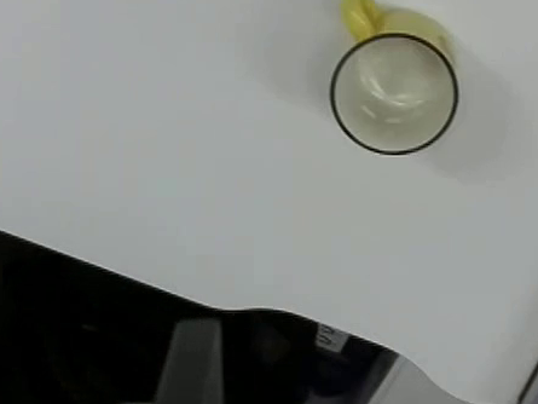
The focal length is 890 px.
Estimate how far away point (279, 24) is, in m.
0.743
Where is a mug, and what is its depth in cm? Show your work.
Pixel: (392, 80)
Edges: (386, 154), (406, 10)
Span in pixels = sqrt((406 - 386)^2 + (154 - 10)^2) = 145 px
Physical span ≈ 11.4 cm
Distance = focal length * physical span / span in pixels = 890 * 11.4 / 145 = 70.0 cm
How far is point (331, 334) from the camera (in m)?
1.112
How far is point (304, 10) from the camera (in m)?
0.733
